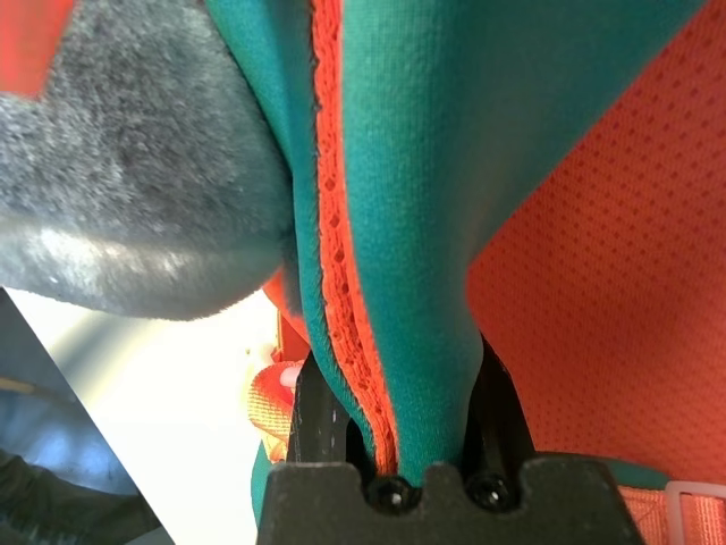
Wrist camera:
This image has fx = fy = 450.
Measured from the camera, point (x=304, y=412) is three inches away.
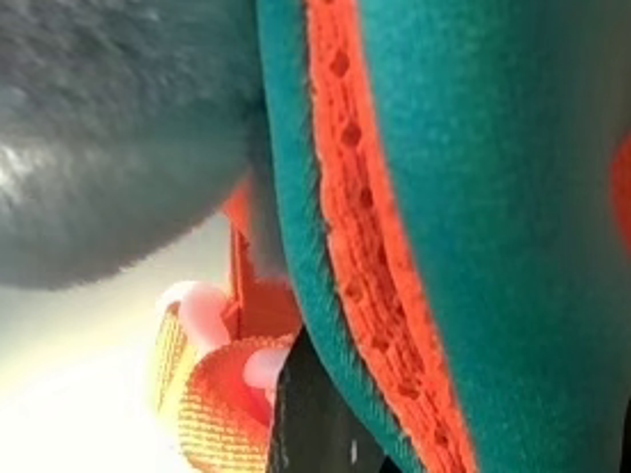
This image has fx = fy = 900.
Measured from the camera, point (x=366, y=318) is three inches away.
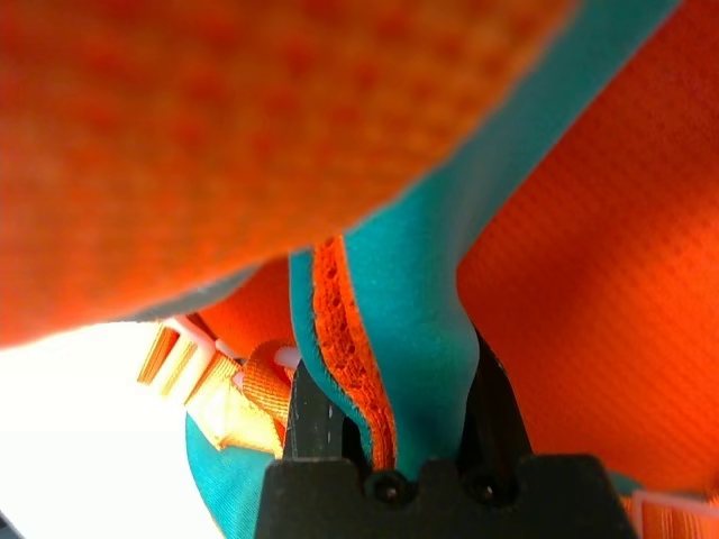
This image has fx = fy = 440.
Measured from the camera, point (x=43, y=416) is eight inches away.
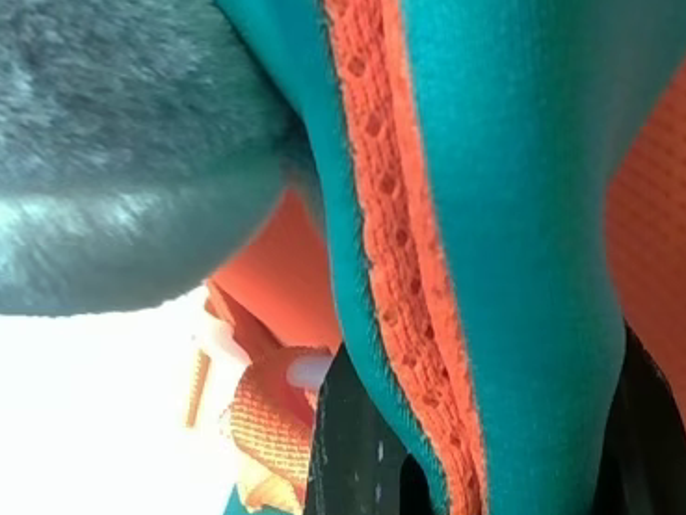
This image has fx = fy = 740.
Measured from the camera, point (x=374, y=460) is three inches away.
